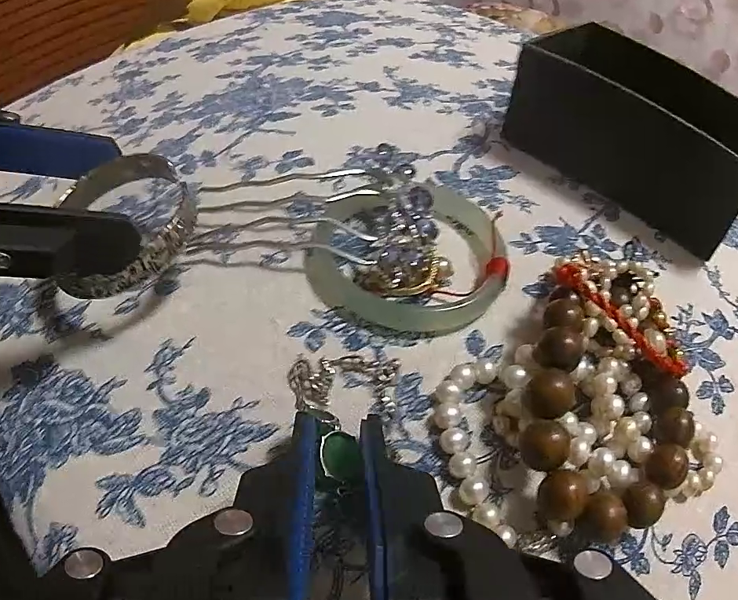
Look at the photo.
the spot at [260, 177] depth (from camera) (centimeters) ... 20.5
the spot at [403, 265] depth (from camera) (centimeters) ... 16.4
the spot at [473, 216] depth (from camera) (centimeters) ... 19.5
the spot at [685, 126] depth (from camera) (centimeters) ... 16.8
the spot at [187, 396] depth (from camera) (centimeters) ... 13.4
